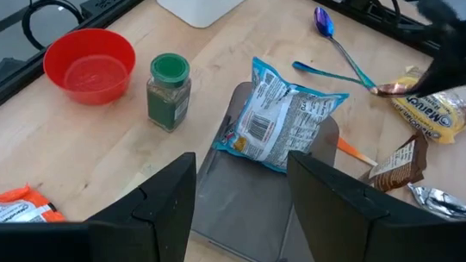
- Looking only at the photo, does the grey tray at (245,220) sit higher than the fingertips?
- No.
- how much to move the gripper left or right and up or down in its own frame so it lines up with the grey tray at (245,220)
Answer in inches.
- Shift 1.0 inches right and 7.2 inches down.
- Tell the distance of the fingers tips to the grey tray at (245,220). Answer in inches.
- About 10.1 inches.
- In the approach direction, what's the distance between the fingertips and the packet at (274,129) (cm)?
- Still 20.1 centimeters.
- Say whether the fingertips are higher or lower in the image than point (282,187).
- The fingertips are higher in the image.
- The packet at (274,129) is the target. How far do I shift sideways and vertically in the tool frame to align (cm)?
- Go 5.9 centimeters right and 7.5 centimeters down.
